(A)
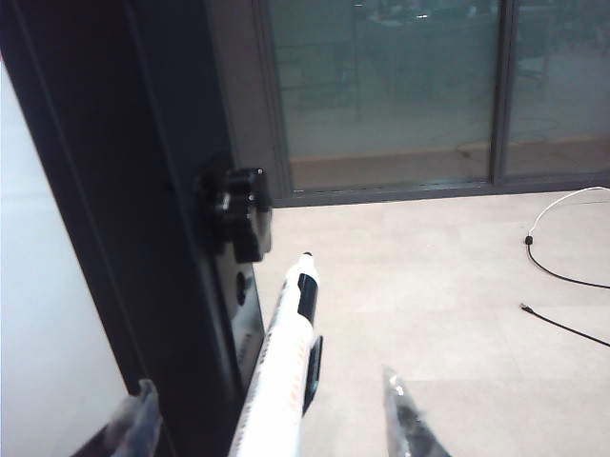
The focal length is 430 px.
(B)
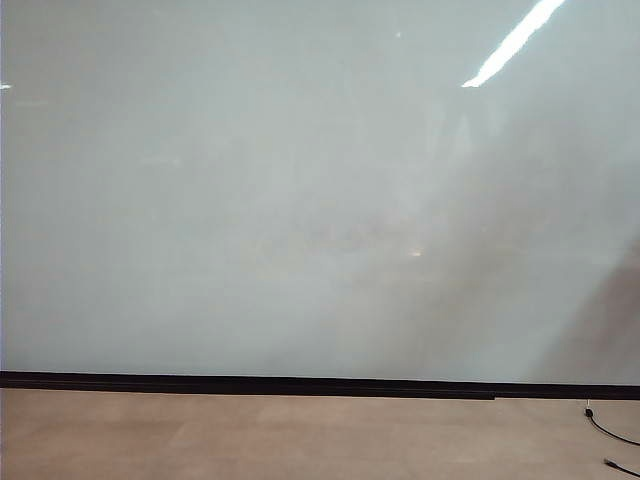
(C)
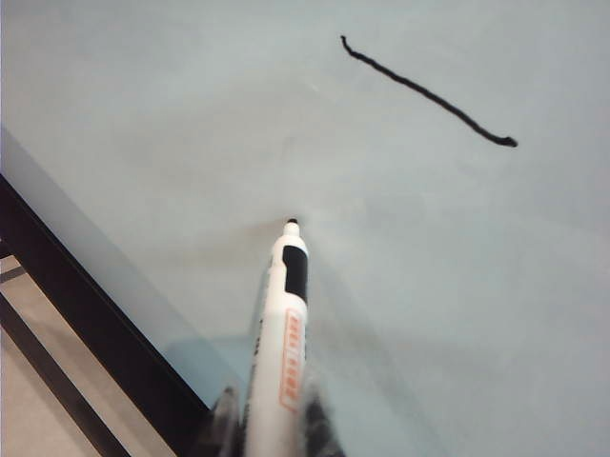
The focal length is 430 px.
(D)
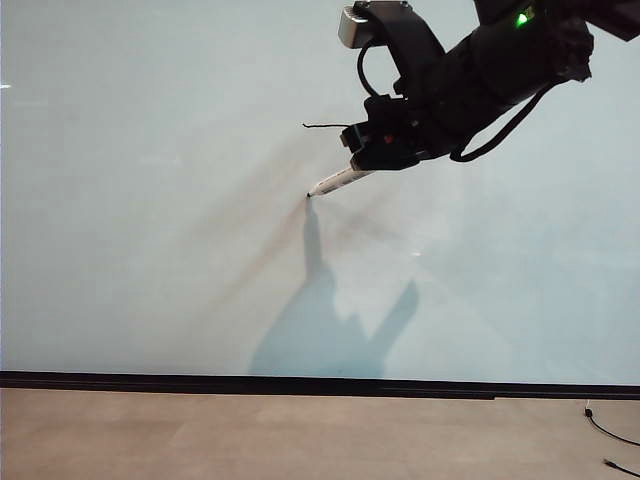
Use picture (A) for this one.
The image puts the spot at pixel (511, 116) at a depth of 6.6 ft.
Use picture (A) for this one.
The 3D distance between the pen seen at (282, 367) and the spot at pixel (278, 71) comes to 6.7 ft.
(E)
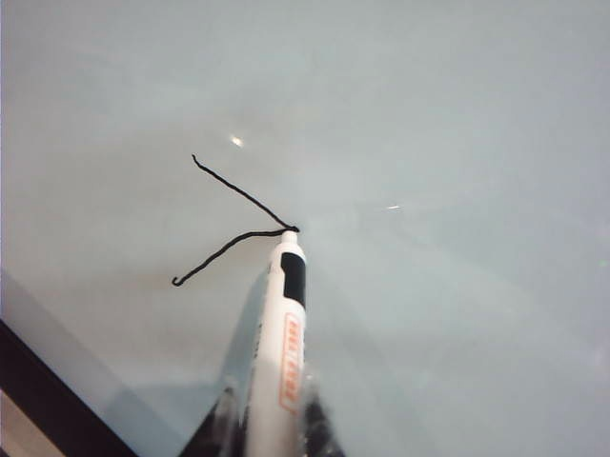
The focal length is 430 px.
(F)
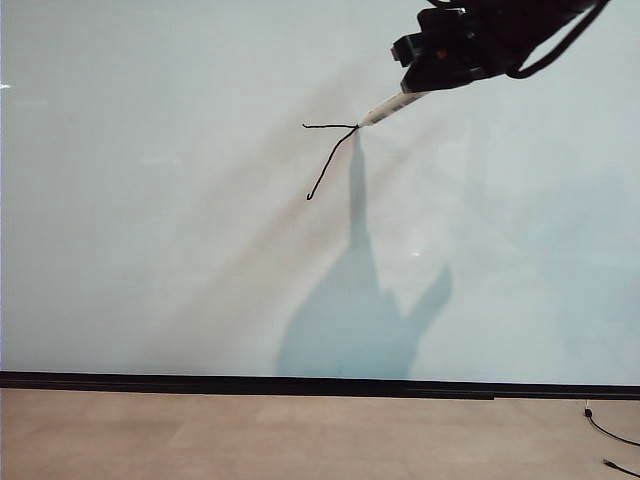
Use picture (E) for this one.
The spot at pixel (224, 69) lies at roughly 0.6 ft from the camera.
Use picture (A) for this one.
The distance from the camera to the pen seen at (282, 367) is 0.4 ft.
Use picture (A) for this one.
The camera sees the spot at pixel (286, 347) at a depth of 0.4 ft.
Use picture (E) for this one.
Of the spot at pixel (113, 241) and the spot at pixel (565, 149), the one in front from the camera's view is the spot at pixel (565, 149).
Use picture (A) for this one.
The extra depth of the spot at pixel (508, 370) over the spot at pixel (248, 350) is 3.5 ft.
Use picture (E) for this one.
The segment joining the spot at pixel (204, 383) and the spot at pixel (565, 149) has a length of 0.8 ft.
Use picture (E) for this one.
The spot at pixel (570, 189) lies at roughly 0.4 ft from the camera.
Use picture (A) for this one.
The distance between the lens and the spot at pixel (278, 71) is 6.6 ft.
